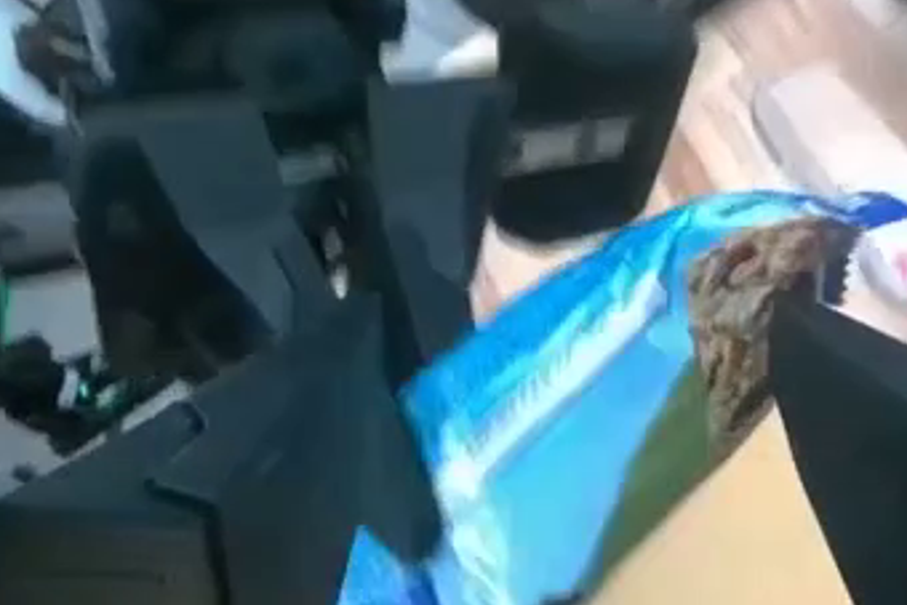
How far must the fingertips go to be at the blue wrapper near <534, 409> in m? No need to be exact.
0.01
